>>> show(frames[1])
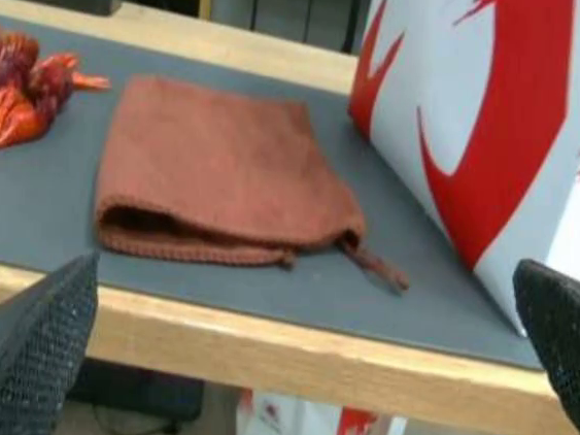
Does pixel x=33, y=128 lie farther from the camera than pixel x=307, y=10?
no
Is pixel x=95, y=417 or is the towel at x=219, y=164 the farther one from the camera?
pixel x=95, y=417
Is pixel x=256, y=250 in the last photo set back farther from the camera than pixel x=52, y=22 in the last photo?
no
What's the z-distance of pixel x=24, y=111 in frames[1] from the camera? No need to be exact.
about 31 centimeters
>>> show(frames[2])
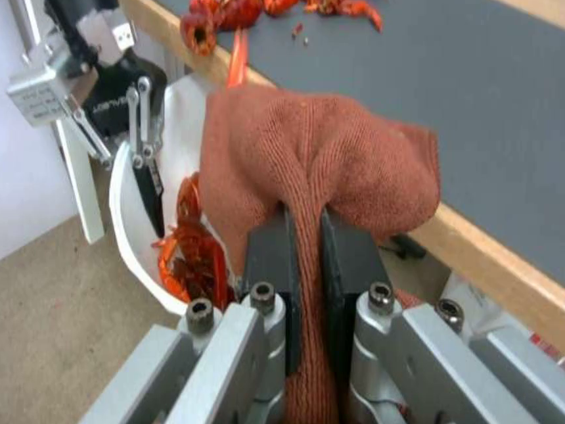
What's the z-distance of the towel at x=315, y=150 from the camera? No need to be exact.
about 14 centimeters
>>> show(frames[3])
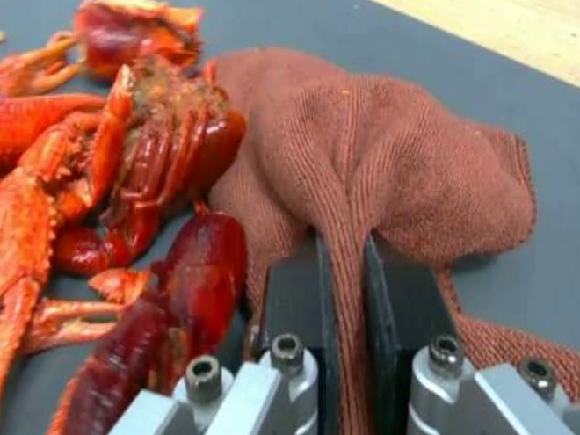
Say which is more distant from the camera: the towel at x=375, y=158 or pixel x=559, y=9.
pixel x=559, y=9
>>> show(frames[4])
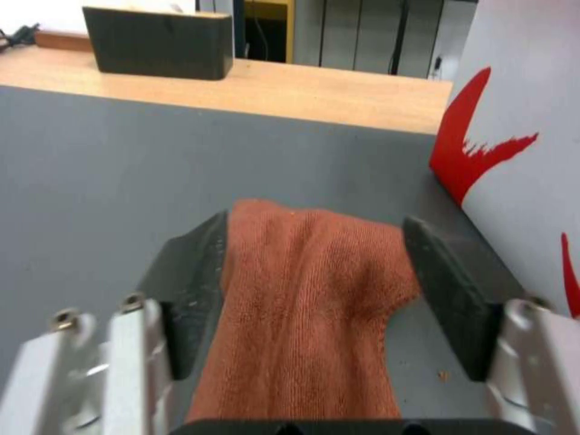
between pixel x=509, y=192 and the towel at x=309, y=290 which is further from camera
pixel x=509, y=192
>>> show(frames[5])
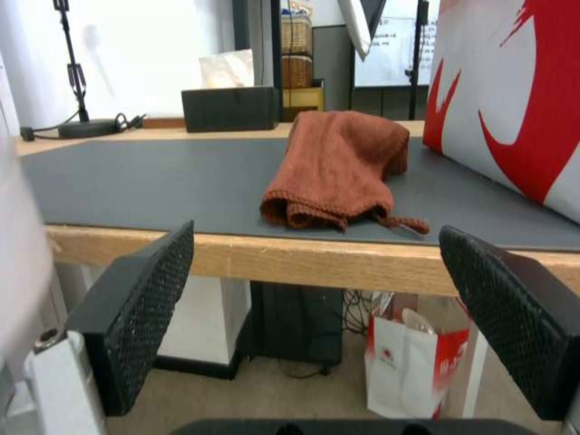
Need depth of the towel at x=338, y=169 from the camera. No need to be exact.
about 25 centimeters
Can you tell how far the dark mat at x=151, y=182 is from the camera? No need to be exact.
about 36 centimeters
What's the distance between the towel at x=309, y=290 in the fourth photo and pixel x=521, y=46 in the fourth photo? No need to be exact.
about 20 centimeters
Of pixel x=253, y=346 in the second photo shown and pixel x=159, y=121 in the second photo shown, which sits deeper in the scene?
pixel x=159, y=121 in the second photo shown
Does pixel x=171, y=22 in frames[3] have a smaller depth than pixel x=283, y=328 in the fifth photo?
yes
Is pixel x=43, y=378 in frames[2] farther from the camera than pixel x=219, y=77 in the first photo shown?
yes
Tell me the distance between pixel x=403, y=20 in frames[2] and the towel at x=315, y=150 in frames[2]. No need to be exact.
about 29 centimeters
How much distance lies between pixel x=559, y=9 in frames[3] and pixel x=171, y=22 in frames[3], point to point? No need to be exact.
about 36 centimeters
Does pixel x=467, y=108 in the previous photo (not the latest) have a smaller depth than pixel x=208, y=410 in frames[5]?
yes
